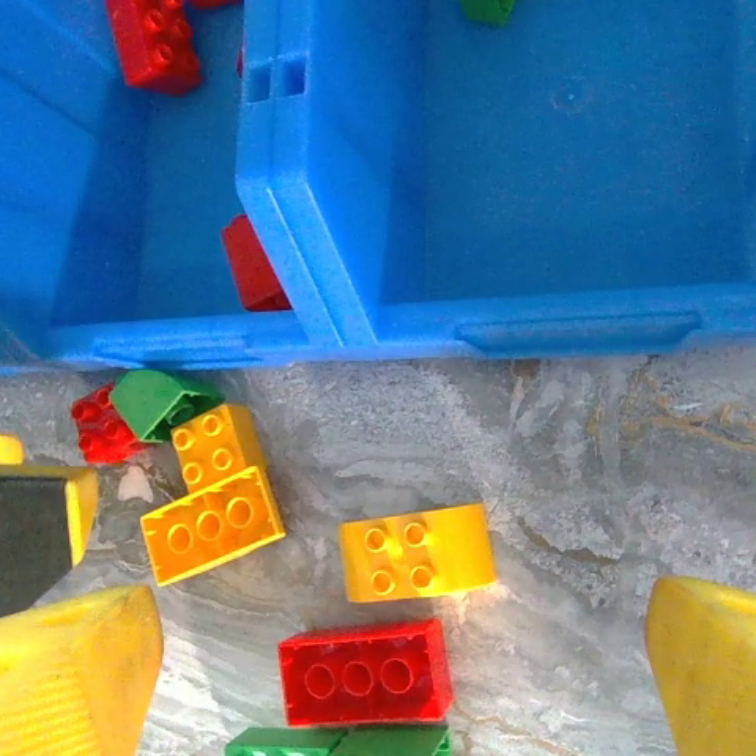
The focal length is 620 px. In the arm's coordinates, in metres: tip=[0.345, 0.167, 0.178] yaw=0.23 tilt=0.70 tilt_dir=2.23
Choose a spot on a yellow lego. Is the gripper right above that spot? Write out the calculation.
Yellow lego: at (435, 552)
Spot straight below the gripper: (536, 538)
Gap right in the image: about -0.036 m
Gap up in the image: about -0.004 m
Image right, in the arm's axes = (cos(yaw), sin(yaw)) = (cos(0.23), sin(0.23)) = (0.974, 0.228)
Image up, in the arm's axes = (-sin(yaw), cos(yaw)) = (-0.228, 0.974)
Move = gap right * image right + gap up * image up = -0.036 * (0.974, 0.228) + (-0.004) * (-0.228, 0.974) = (-0.034, -0.012) m
Target = tip + move = (0.345, 0.167) + (-0.034, -0.012) = (0.311, 0.155) m
Distance to move = sqrt((-0.034)^2 + (-0.012)^2) = 0.036 m
Lined up (within 0.02 m)? 0.036 >= 0.02, so no
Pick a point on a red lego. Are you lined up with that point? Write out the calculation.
Red lego: at (358, 676)
Spot straight below the gripper: (536, 538)
Gap right in the image: about -0.068 m
Gap up in the image: about -0.051 m
Image right, in the arm's axes = (cos(yaw), sin(yaw)) = (cos(0.23), sin(0.23)) = (0.974, 0.228)
Image up, in the arm's axes = (-sin(yaw), cos(yaw)) = (-0.228, 0.974)
Move = gap right * image right + gap up * image up = -0.068 * (0.974, 0.228) + (-0.051) * (-0.228, 0.974) = (-0.055, -0.065) m
Target = tip + move = (0.345, 0.167) + (-0.055, -0.065) = (0.290, 0.102) m
Distance to move = sqrt((-0.055)^2 + (-0.065)^2) = 0.085 m
Lined up (within 0.02 m)? 0.085 >= 0.02, so no
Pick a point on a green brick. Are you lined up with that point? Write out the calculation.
Green brick: at (151, 400)
Spot straight below the gripper: (536, 538)
Gap right in the image: about -0.159 m
Gap up in the image: about 0.060 m
Image right, in the arm's axes = (cos(yaw), sin(yaw)) = (cos(0.23), sin(0.23)) = (0.974, 0.228)
Image up, in the arm's axes = (-sin(yaw), cos(yaw)) = (-0.228, 0.974)
Move = gap right * image right + gap up * image up = -0.159 * (0.974, 0.228) + 0.060 * (-0.228, 0.974) = (-0.169, 0.022) m
Target = tip + move = (0.345, 0.167) + (-0.169, 0.022) = (0.176, 0.189) m
Distance to move = sqrt((-0.169)^2 + 0.022^2) = 0.170 m
Lined up (within 0.02 m)? 0.170 >= 0.02, so no
